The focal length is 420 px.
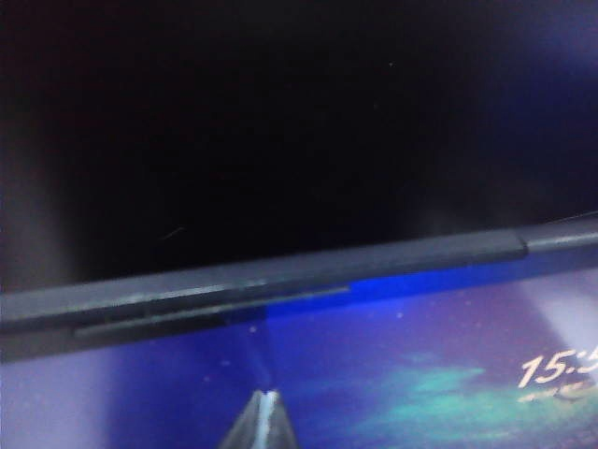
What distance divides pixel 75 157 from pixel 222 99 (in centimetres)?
6.9

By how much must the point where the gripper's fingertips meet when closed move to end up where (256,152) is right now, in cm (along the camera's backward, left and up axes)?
(-12.0, 1.6, 7.5)

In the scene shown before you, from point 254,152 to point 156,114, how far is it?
0.162ft

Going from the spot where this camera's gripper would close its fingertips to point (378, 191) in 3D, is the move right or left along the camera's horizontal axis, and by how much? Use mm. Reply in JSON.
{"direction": "right", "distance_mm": 53}

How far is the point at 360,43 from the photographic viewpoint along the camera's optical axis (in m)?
0.204

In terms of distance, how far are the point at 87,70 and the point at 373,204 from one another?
6.51 inches

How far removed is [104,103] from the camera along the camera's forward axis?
178 mm

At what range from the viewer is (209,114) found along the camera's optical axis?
0.197 meters

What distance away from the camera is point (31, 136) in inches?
6.89

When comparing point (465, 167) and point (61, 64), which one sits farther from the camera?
point (465, 167)

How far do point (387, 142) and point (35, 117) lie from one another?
17.0cm

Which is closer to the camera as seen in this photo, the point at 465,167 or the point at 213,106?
the point at 213,106

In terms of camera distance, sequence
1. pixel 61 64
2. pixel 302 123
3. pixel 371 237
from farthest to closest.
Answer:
pixel 371 237, pixel 302 123, pixel 61 64

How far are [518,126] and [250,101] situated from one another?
0.175m

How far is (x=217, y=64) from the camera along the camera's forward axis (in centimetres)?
18.6

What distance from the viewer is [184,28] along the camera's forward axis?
0.573ft

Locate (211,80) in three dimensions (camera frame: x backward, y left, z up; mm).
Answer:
(-189, 42, 64)

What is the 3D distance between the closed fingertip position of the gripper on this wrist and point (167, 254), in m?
0.149

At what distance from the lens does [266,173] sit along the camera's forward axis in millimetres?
224

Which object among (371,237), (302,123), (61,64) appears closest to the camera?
(61,64)

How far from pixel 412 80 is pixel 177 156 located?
0.127 m

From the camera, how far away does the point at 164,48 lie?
0.577 ft

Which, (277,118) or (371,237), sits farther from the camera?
(371,237)

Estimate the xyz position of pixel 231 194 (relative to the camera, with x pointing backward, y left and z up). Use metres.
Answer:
(-0.222, 0.040, 0.017)

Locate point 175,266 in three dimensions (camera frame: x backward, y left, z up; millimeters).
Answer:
(-234, 72, -22)

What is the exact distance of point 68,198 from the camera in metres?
0.193
